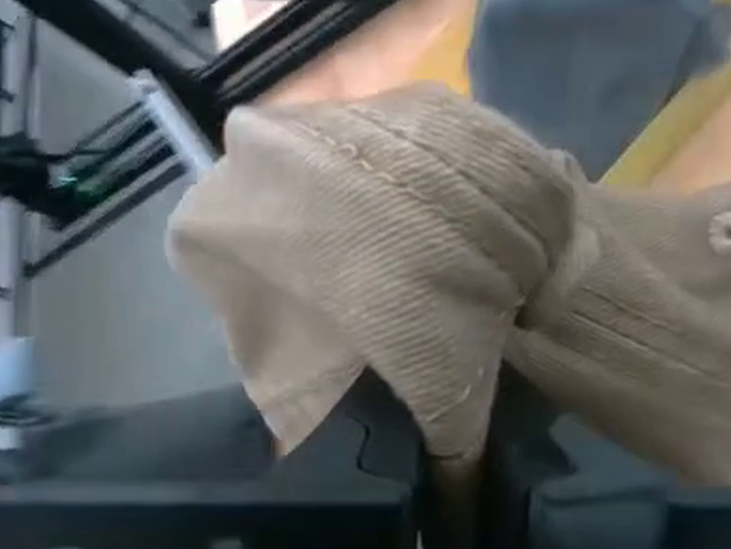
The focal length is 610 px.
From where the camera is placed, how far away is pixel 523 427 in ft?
0.229

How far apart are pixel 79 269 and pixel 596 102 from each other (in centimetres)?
204.0

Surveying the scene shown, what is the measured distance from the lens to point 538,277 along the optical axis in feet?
0.294

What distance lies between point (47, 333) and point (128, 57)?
1752 millimetres

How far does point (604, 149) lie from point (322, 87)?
0.322 meters

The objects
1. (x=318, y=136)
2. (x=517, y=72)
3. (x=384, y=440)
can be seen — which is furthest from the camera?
(x=517, y=72)

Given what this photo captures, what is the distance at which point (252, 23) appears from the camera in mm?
692

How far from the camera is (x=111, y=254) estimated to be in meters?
2.017

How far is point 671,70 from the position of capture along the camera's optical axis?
0.359 m

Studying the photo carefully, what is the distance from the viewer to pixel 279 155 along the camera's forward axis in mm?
92

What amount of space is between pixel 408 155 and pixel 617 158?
0.357 m

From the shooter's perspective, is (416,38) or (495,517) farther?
(416,38)

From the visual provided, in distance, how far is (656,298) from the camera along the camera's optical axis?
102 mm

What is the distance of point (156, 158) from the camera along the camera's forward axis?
729 millimetres

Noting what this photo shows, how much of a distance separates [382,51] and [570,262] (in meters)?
0.545

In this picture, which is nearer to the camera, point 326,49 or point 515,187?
point 515,187

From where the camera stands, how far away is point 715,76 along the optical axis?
384 millimetres

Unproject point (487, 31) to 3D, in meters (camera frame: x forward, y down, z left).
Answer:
(0.375, -0.151, -0.076)

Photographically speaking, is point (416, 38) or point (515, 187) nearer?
point (515, 187)

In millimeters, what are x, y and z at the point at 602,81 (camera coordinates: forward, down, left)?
(370, -118, -145)

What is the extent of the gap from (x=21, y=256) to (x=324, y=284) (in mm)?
2626

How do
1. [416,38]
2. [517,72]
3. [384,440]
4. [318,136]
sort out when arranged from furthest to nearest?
[416,38] > [517,72] > [318,136] > [384,440]

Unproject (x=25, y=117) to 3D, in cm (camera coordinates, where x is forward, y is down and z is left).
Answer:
(276.3, -71.1, 153.9)
